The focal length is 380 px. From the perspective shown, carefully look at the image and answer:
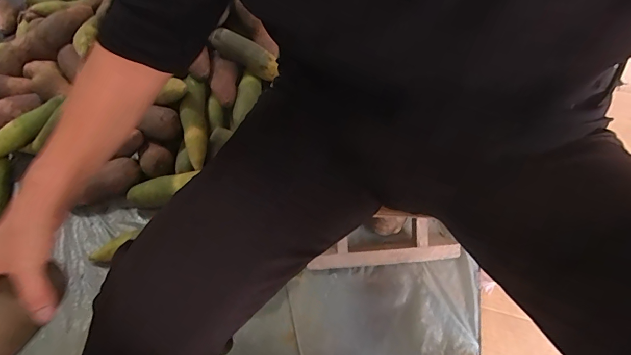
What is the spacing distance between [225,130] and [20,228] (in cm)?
45.7

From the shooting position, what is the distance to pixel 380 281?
68.7 centimetres

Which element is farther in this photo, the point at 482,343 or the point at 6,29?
the point at 6,29

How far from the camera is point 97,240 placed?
2.330ft

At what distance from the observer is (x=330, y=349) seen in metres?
0.624

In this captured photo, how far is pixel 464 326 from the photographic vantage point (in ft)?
2.132

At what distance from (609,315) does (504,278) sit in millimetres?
86

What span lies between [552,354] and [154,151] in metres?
0.756

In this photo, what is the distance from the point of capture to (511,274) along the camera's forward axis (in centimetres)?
42.6

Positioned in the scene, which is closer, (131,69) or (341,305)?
(131,69)

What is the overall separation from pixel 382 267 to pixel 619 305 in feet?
1.144

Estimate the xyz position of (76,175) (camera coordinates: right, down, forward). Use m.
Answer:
(-0.238, -0.002, 0.351)

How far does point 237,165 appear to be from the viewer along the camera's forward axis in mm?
377

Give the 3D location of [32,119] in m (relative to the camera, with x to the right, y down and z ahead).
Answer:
(-0.620, -0.128, 0.757)

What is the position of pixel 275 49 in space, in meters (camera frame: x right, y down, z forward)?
(-0.096, -0.297, 0.852)

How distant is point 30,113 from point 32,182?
0.568m

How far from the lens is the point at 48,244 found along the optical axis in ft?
1.109

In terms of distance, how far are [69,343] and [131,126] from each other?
1.418 ft

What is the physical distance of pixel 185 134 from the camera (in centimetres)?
74.8

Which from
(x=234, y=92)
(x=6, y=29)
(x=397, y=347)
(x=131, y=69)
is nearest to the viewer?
(x=131, y=69)

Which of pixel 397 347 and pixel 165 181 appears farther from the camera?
pixel 165 181

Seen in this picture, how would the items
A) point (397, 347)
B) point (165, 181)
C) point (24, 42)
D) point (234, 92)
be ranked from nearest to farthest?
point (397, 347), point (165, 181), point (234, 92), point (24, 42)

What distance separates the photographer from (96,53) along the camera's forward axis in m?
0.349
